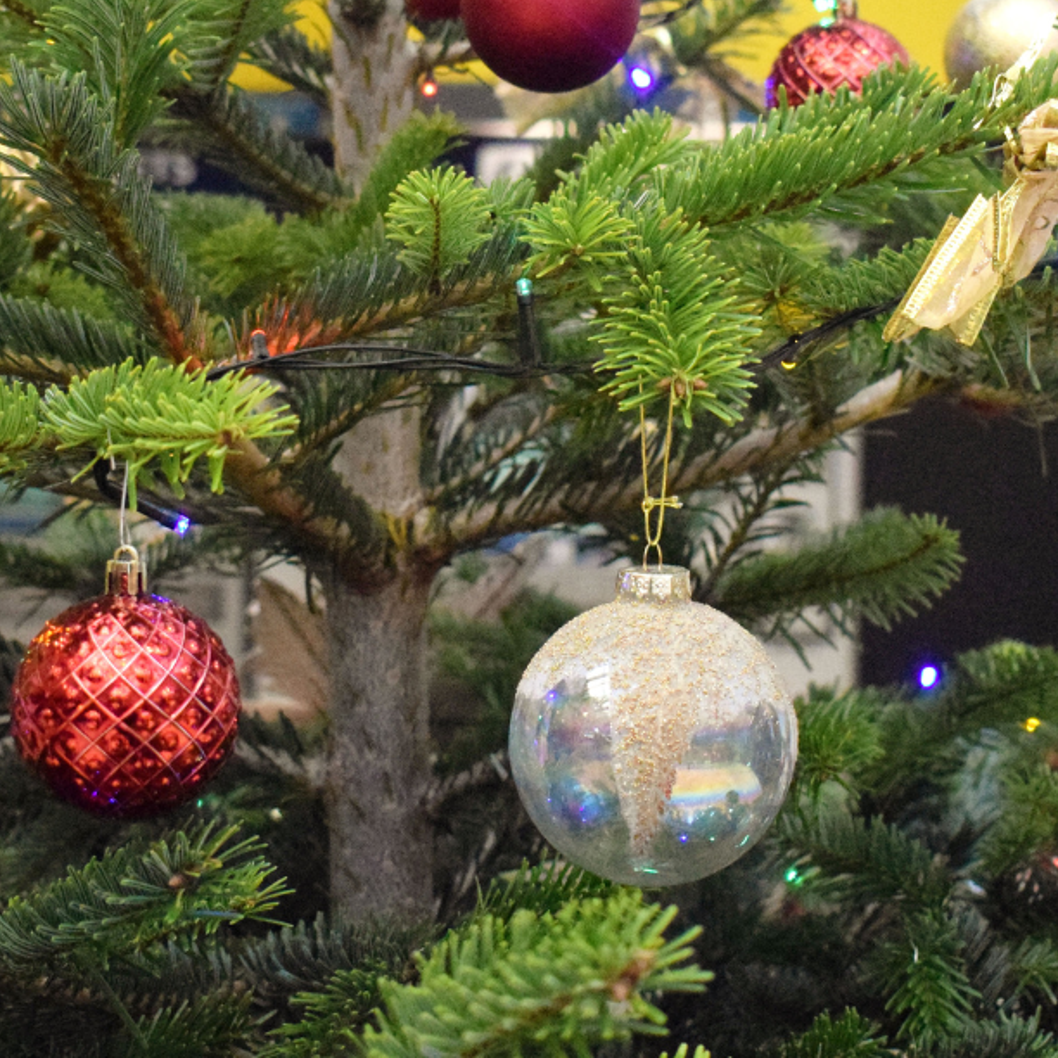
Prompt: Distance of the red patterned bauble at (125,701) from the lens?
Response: 63.2 cm

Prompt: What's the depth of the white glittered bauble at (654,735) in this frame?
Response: 59.4 cm

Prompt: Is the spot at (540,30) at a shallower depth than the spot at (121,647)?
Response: no

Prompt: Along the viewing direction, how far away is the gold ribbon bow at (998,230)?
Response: 61.7 cm

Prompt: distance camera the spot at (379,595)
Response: 85.8 cm

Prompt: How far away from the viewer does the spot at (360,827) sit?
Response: 86.5 cm

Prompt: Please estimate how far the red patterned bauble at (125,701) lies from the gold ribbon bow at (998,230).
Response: 27.1 cm

